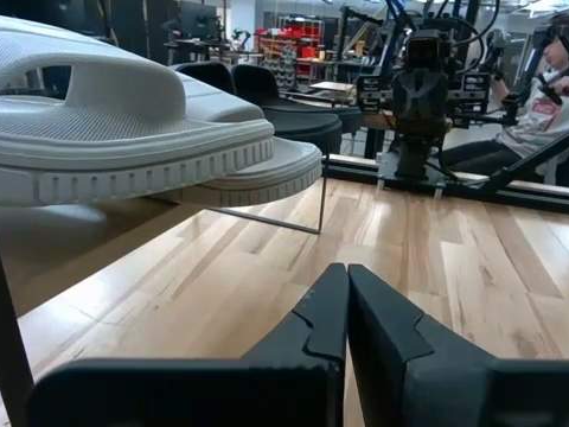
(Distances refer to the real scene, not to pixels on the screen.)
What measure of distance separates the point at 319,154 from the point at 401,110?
1.368 feet

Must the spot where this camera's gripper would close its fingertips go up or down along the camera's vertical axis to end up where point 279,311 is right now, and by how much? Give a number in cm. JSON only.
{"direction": "down", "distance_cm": 7.6}

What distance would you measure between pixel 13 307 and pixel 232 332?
216 mm

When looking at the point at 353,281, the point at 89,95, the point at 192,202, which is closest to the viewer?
the point at 353,281

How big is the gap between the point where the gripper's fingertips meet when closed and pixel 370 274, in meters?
0.016

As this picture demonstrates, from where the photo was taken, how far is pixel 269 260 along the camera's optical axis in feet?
1.539

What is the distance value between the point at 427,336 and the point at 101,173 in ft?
0.330

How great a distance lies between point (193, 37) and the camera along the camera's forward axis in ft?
17.913

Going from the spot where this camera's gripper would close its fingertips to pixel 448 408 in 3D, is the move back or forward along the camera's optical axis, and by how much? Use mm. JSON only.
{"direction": "back", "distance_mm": 68}

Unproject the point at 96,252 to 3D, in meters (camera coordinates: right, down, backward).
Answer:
(-0.084, 0.017, -0.180)

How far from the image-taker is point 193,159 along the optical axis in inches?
5.02

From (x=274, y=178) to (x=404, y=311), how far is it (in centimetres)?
13.9

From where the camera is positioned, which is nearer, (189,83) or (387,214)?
(189,83)

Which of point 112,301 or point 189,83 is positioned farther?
point 112,301

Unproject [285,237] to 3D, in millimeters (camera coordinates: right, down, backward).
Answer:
(2, 33, -525)

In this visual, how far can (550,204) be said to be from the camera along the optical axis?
2.181 ft

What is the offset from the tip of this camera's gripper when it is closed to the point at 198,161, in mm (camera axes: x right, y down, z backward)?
(-48, -37, -21)

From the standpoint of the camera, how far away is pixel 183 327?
35.2 cm

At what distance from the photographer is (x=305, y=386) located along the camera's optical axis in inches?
1.37

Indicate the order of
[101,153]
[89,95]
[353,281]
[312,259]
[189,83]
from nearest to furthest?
1. [353,281]
2. [101,153]
3. [89,95]
4. [189,83]
5. [312,259]

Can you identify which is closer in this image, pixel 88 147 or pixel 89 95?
pixel 88 147

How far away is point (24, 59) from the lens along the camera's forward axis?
0.417 feet

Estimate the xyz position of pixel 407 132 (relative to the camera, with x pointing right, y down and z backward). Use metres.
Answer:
(0.229, -0.151, -0.700)

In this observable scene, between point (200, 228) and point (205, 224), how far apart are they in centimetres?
1.1

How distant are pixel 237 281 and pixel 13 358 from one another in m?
0.271

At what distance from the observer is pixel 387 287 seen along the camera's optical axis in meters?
0.086

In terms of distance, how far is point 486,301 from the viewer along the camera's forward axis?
402mm
